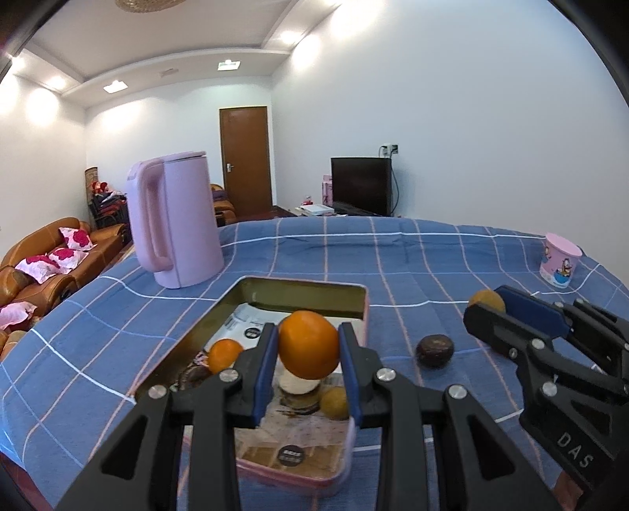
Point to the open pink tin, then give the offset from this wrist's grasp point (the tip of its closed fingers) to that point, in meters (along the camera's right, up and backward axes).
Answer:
[307, 284], offset (0.000, 0.017, -0.136)

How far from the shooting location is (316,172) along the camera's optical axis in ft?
8.964

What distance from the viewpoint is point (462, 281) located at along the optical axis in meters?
0.335

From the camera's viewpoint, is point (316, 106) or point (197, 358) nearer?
point (197, 358)

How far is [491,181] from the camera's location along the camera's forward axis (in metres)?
0.934

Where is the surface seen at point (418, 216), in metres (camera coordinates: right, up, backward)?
(0.770, 0.362, -1.520)

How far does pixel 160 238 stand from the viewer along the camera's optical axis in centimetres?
31.5

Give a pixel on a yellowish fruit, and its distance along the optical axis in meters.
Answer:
[334,402], 0.152 meters

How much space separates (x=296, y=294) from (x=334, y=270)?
128mm

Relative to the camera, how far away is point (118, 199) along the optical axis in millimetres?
2769

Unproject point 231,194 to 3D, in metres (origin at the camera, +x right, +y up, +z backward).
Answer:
(-1.362, 1.329, -4.026)

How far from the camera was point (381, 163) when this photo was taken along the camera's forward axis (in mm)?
1516

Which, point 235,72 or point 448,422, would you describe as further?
point 235,72

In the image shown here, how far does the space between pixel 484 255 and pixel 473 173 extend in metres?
1.001

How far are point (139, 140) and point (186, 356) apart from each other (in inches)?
175.67

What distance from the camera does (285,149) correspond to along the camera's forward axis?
136.87 inches

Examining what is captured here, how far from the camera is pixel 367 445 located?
5.25 inches

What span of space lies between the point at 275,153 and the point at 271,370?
14.610ft

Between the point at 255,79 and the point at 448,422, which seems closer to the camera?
the point at 448,422

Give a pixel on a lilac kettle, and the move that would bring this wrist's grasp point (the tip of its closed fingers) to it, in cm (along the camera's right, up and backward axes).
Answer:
[177, 224], offset (-19.7, 10.2, -19.2)
